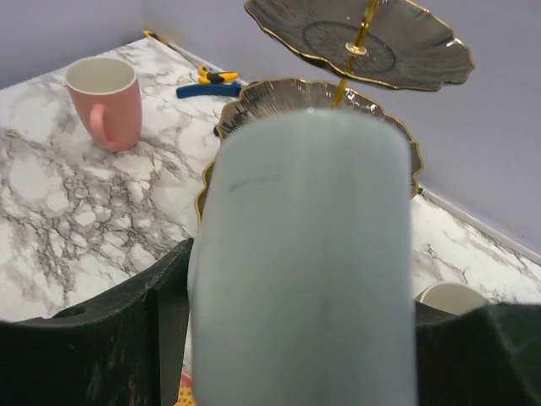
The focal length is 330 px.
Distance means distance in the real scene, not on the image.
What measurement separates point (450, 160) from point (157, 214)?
412 millimetres

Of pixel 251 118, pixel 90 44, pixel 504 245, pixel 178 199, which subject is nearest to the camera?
pixel 251 118

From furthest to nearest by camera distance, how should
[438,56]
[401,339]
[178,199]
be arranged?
1. [178,199]
2. [438,56]
3. [401,339]

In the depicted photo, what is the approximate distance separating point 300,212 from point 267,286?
0.021 metres

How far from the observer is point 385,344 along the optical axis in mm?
73

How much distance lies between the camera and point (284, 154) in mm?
95

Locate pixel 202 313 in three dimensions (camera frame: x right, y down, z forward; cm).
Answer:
(-2.0, 3.2, 9.5)

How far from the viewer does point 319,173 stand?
0.092m

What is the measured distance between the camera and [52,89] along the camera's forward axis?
0.530 m

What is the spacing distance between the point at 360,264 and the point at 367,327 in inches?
0.59

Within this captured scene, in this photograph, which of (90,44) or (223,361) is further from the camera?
(90,44)

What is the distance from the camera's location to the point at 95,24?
2.035ft

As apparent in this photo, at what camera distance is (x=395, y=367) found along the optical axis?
0.070 metres

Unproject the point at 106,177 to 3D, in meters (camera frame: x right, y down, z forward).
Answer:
(-0.216, -0.033, 0.436)

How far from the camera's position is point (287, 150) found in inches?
3.76

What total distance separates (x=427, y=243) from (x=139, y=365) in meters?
0.440

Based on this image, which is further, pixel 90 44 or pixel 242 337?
pixel 90 44

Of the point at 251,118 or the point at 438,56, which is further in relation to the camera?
the point at 251,118

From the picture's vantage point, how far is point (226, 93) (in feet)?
1.896

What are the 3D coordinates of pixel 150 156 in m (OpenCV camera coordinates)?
(-0.170, -0.066, 0.471)

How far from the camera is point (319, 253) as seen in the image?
84mm

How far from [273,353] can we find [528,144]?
47.0 cm
